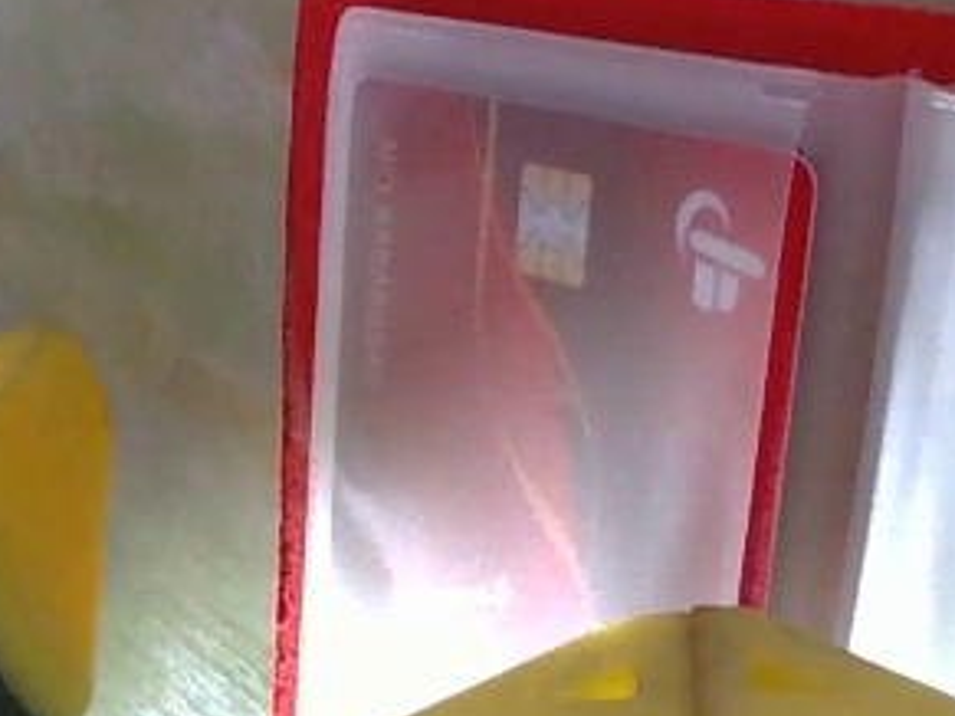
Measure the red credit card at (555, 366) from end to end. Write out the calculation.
Real span ≈ 5.8 cm
Opposite edges: (521, 628), (588, 116)
Span in the image = √((588 − 521)² + (628 − 116)²) = 516 px
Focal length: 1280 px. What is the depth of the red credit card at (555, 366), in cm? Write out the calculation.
Distance = focal length × real span ÷ span in the image = 1280 × 5.8 ÷ 516 = 14.4 cm
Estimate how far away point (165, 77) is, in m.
0.170
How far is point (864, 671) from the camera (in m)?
0.080
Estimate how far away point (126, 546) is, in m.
0.184
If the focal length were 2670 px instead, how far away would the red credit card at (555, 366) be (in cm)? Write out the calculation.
Distance = focal length × real span ÷ span in the image = 2670 × 5.8 ÷ 516 = 30.0 cm
